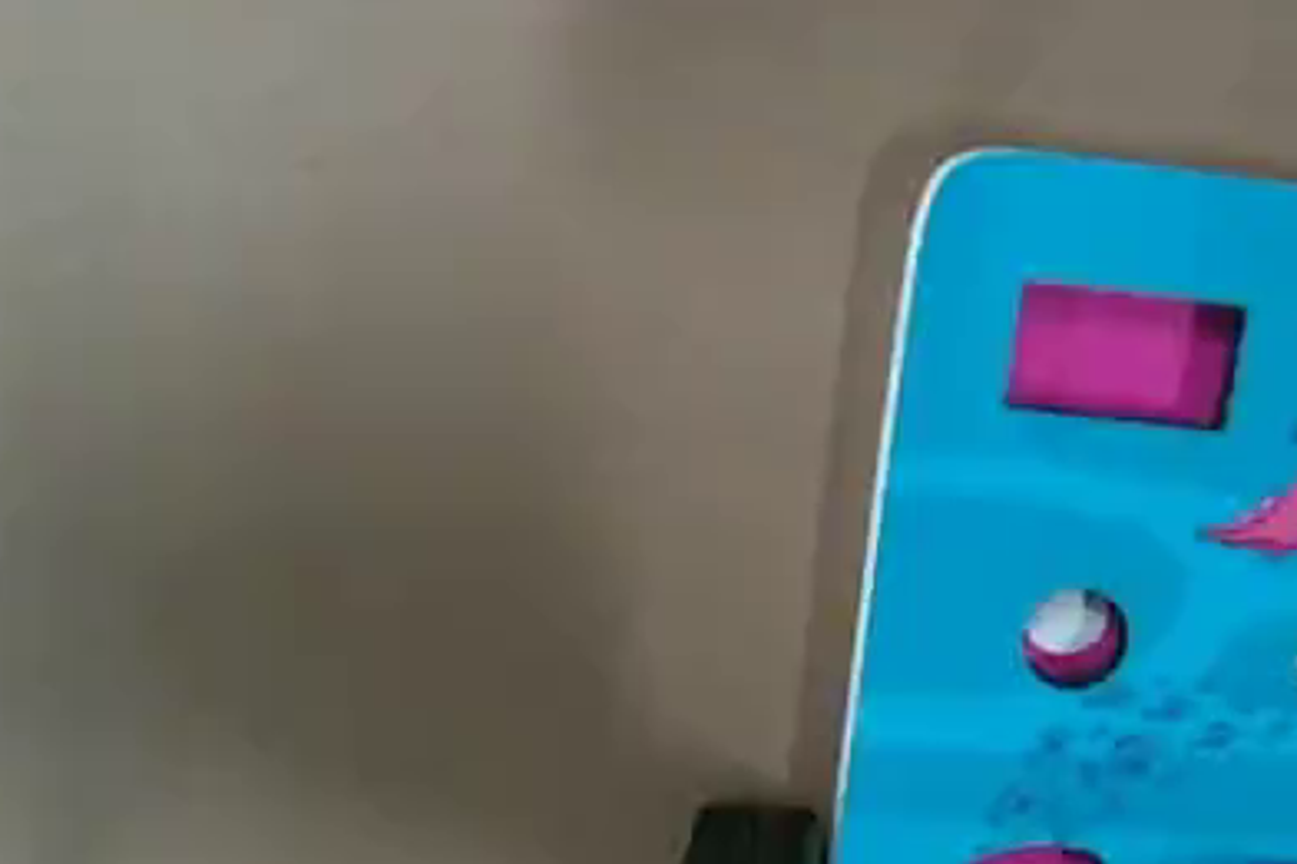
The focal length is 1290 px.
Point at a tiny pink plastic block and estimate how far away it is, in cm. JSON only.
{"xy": [1100, 352], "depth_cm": 13.9}
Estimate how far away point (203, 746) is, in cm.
15.2
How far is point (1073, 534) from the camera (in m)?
0.14
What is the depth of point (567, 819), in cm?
15.6
